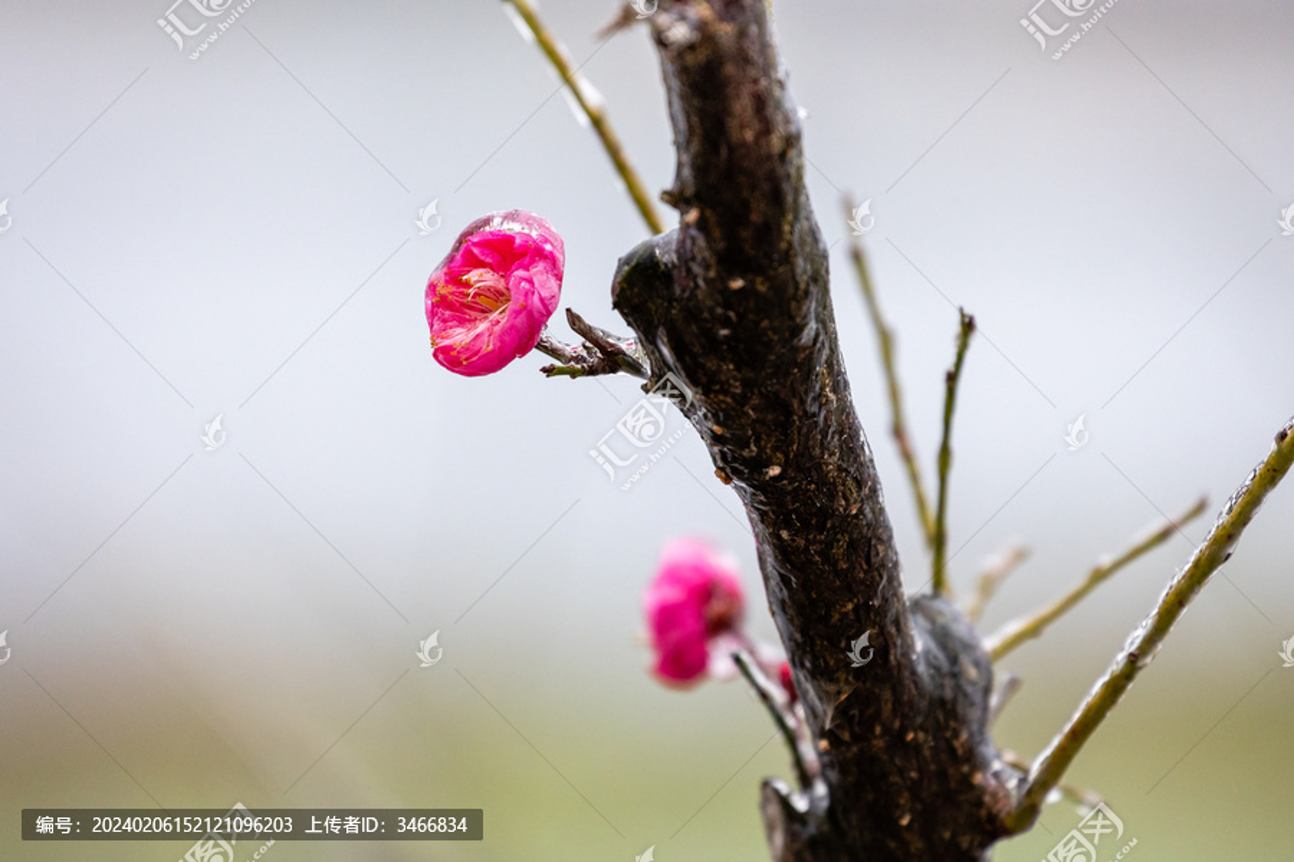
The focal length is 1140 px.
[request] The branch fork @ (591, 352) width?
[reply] Around 0.7cm across.
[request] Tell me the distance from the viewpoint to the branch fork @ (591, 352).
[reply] Estimated at 15.5cm.
